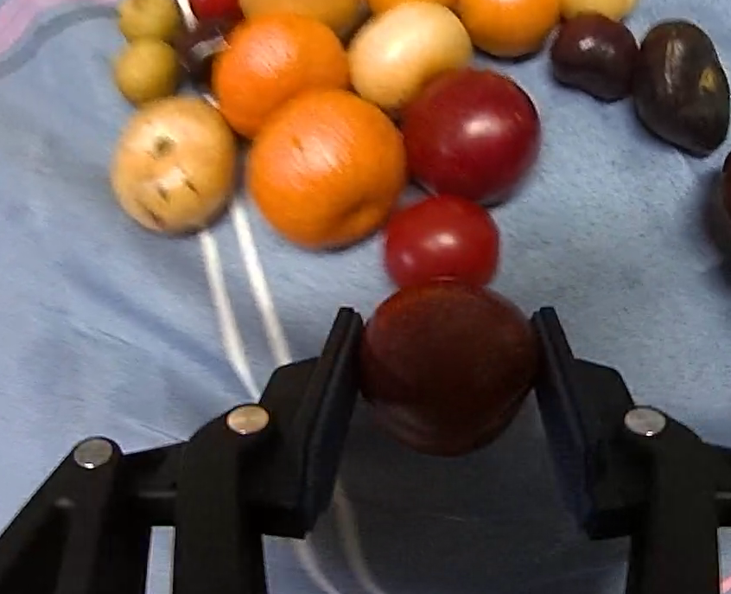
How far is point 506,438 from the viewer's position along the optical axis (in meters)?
0.148

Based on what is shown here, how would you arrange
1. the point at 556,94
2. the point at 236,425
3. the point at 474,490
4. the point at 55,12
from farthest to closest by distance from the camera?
the point at 55,12 → the point at 556,94 → the point at 474,490 → the point at 236,425

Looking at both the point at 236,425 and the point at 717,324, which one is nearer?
the point at 236,425

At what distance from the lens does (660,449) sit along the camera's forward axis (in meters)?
0.070

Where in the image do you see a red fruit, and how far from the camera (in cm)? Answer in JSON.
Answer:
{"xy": [449, 367], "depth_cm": 9.9}

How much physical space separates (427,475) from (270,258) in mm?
82

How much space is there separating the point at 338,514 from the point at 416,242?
0.083 meters

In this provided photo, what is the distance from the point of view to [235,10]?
0.591 ft

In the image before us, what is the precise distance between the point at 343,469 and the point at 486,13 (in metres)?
0.153

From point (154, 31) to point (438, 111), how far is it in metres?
0.125

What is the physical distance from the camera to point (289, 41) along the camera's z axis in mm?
148

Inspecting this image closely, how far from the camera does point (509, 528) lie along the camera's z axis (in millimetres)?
141

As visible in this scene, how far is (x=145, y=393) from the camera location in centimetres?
16.2

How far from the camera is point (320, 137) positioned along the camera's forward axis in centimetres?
13.7

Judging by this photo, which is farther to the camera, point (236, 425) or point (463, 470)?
point (463, 470)

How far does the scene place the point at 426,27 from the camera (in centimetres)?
14.8

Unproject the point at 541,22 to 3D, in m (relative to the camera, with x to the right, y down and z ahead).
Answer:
(0.059, -0.093, 0.157)

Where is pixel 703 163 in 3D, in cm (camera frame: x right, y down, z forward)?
(12.0, -4.3, 15.7)
